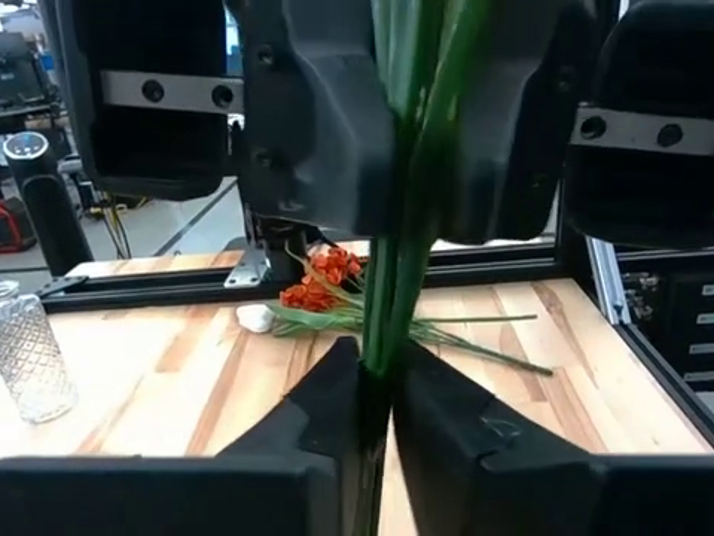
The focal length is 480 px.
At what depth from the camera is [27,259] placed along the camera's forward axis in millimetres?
3272

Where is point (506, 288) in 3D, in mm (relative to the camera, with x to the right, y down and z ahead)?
(182, 25, 602)

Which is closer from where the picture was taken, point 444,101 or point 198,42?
point 444,101

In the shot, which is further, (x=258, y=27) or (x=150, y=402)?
(x=150, y=402)

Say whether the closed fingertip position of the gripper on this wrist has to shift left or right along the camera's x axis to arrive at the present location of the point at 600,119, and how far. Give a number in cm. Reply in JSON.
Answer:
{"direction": "right", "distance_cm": 5.9}

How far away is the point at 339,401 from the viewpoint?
2.87 inches

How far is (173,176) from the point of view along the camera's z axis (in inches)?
5.62

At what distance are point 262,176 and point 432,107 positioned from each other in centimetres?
5.6

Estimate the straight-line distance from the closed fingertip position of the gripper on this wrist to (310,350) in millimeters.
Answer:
416

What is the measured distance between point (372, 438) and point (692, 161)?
11.6 centimetres

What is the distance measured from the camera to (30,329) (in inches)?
16.67

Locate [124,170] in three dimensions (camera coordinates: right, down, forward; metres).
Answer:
(-0.069, -0.029, 0.139)

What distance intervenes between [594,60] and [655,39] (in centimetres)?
1.8

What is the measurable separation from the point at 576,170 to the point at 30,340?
0.471 meters

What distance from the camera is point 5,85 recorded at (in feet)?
10.936

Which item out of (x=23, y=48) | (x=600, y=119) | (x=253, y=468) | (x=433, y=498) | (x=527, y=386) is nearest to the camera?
(x=253, y=468)

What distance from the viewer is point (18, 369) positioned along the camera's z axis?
16.83 inches

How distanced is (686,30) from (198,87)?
4.77 inches

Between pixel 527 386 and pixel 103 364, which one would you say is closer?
pixel 527 386

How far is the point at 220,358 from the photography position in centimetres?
52.0

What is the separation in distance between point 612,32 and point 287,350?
1.473 ft

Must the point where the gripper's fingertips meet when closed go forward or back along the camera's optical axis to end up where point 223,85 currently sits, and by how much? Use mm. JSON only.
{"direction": "forward", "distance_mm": 19}

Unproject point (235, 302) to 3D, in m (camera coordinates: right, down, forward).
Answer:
(-0.162, 0.046, 0.634)

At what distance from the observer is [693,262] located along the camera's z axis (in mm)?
604

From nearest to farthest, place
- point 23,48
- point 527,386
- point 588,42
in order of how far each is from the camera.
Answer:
point 588,42
point 527,386
point 23,48

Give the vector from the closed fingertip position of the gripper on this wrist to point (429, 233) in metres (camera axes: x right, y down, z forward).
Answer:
(0.008, -0.026, -0.024)

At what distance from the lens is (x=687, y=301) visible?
0.613 meters
